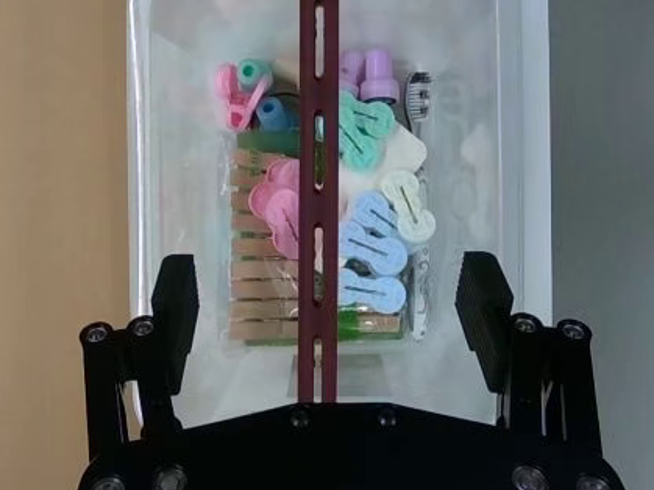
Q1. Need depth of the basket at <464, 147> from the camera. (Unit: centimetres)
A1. 44.4 centimetres

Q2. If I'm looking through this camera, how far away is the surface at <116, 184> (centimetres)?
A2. 49.7 centimetres

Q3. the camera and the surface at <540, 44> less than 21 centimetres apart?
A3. no

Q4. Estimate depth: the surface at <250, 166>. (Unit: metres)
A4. 0.421 metres

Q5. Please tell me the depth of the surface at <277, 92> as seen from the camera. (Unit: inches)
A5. 17.0 inches

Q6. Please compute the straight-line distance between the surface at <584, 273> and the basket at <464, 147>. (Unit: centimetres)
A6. 64.4 centimetres

